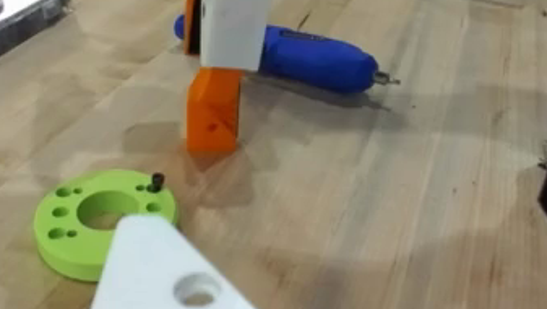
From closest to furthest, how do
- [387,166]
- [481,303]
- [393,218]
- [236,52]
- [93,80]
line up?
[236,52]
[481,303]
[393,218]
[387,166]
[93,80]

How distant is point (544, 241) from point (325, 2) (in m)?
0.424

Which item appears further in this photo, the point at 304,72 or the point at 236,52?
the point at 304,72

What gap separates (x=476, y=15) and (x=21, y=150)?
22.21 inches

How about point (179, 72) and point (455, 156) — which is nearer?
point (455, 156)

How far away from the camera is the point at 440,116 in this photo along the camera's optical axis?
54.2cm

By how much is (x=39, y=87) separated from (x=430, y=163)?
345mm

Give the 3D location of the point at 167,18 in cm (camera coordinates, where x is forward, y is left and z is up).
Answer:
(66.1, 11.8, 15.2)

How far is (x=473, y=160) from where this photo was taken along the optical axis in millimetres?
492

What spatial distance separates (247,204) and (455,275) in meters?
0.148

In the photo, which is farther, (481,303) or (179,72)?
(179,72)

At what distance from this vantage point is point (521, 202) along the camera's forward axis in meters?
0.452

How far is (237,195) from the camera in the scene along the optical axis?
43.0cm

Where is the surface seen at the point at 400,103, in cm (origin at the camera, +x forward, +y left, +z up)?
(55.5, -11.9, 4.8)

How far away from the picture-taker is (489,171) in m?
0.481

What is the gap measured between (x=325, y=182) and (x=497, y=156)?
0.159 m

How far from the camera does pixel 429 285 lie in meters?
0.377

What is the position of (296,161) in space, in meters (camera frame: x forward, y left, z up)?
(0.468, -0.018, -0.006)

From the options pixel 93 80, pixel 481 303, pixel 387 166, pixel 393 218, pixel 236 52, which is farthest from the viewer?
pixel 93 80

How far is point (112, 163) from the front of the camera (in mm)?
446

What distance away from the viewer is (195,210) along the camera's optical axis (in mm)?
413

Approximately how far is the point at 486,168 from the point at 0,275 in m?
0.367

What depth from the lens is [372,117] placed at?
1.745ft
